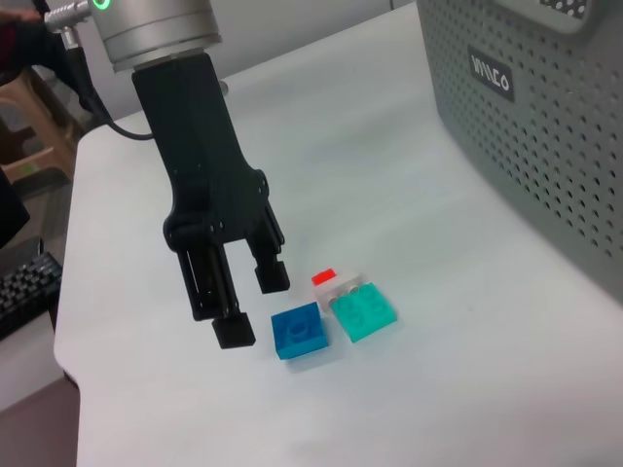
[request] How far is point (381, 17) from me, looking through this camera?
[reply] 75.1 centimetres
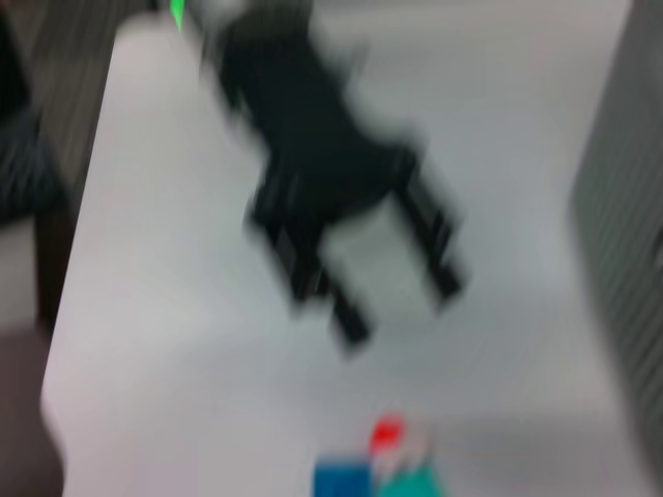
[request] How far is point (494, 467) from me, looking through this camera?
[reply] 35.9 centimetres
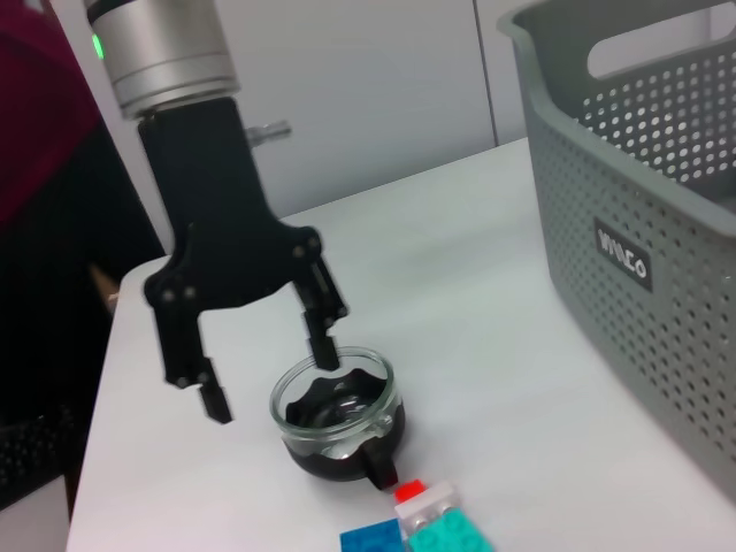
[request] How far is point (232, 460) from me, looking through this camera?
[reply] 45.0 centimetres
